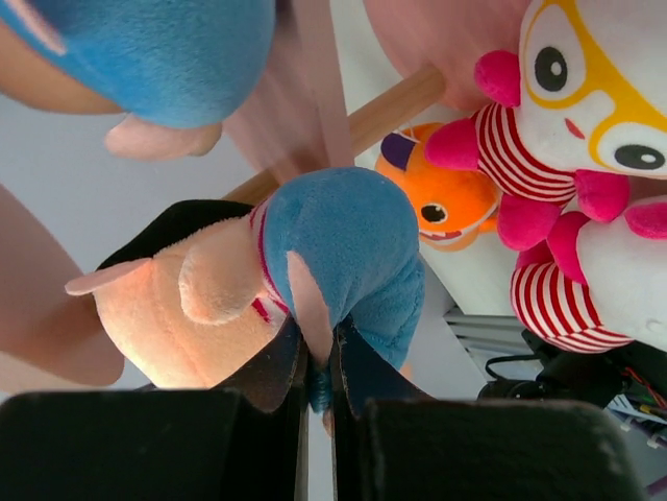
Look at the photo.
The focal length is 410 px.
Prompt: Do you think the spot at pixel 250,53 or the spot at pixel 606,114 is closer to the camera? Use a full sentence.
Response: For the spot at pixel 250,53 versus the spot at pixel 606,114, closer to the camera is the spot at pixel 250,53.

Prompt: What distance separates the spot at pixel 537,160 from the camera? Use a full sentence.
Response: The spot at pixel 537,160 lies at roughly 0.255 m from the camera.

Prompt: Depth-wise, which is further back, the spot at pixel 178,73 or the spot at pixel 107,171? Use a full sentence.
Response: Measured from the camera, the farther of the spot at pixel 178,73 and the spot at pixel 107,171 is the spot at pixel 107,171.

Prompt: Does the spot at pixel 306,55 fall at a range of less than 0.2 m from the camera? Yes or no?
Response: yes

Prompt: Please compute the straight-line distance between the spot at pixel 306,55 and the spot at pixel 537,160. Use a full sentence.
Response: A string stretched from the spot at pixel 306,55 to the spot at pixel 537,160 would measure 0.171 m.

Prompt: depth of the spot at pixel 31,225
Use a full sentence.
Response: The camera is separated from the spot at pixel 31,225 by 0.265 m.

